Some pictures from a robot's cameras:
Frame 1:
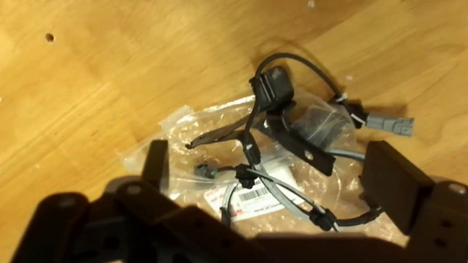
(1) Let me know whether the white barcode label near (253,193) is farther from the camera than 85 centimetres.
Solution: no
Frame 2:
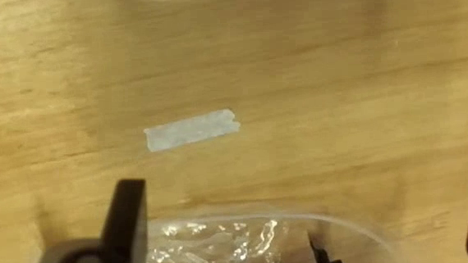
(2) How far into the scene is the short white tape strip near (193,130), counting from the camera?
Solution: I'd say 26.4 centimetres.
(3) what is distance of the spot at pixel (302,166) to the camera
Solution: About 28.5 centimetres from the camera.
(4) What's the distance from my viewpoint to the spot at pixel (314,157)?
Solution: The camera is 28.3 centimetres from the spot at pixel (314,157).
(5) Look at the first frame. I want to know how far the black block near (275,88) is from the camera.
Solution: Depth: 35.5 centimetres.
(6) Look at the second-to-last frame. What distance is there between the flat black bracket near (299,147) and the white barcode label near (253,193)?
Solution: Estimated: 7.9 centimetres.
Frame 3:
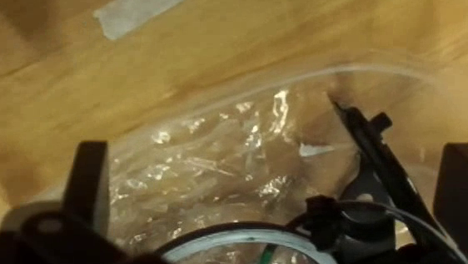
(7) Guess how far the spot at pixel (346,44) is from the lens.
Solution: It's roughly 24.1 centimetres from the lens.
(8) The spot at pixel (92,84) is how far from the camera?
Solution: It's 20.7 centimetres away.
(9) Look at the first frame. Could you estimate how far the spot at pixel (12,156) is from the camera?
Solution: The camera is 43.4 centimetres from the spot at pixel (12,156).
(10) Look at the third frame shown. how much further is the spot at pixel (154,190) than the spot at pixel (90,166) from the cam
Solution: Estimated 11.3 centimetres.
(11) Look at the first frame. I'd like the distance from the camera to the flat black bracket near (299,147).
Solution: Somewhere near 36.7 centimetres.
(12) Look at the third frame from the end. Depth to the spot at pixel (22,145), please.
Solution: Looks like 42.6 centimetres.
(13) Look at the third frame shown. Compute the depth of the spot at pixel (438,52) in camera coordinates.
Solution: Maybe 26.3 centimetres.
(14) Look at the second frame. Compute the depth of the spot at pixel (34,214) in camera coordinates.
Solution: 27.6 centimetres.
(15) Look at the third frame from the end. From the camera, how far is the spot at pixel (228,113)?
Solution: 37.8 centimetres, roughly.
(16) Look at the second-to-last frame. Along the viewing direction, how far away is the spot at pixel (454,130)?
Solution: Its depth is about 28.7 centimetres.
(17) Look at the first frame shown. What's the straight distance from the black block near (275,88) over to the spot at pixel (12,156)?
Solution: About 33.5 centimetres.
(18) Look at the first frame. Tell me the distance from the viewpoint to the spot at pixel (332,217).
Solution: Roughly 38.0 centimetres.
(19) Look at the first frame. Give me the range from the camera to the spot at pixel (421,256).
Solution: It's roughly 8.3 centimetres from the lens.
